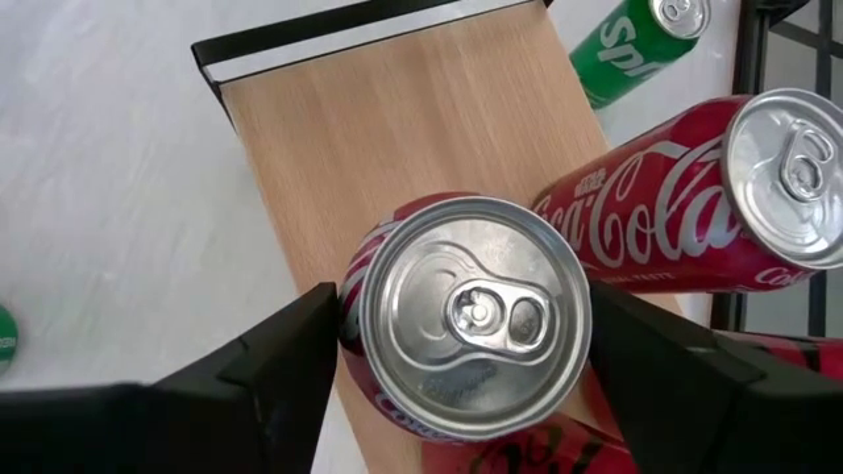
If the photo were a map with north at the top, would the red Coca-Cola can at pixel (701,211) be south of the green can at pixel (651,30)? yes
Would the green can at pixel (651,30) need a longer hook than the red Coca-Cola can at pixel (701,211) to pull it in to the camera? yes
If I push the green can at pixel (651,30) from its right side, will it move away from the centre or toward the centre of the photo? toward the centre
Camera's-eye view: which sideways move, left or right, would carry the gripper clear of the green can at pixel (651,30)? left
If this photo were mirrored side-to-side, on which side of centre would the red Coca-Cola can at pixel (701,211) be: left or right? left
